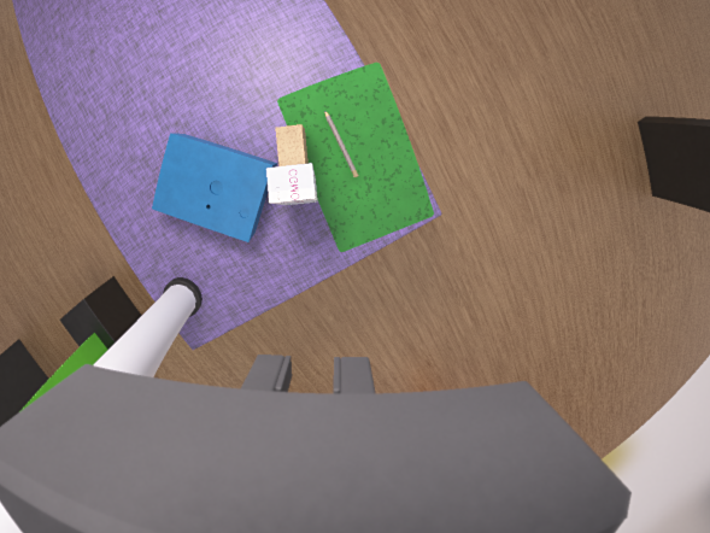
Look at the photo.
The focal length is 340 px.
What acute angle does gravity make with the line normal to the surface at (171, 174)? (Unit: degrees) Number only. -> 0
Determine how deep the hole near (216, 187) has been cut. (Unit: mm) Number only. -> 6
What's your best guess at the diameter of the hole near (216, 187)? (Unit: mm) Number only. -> 26
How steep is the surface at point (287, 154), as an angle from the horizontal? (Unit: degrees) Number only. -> 0
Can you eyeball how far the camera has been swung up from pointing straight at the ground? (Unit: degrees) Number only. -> 21
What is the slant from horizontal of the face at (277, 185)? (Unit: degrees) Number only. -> 11
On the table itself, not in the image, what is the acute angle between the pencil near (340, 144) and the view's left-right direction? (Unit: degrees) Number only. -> 65
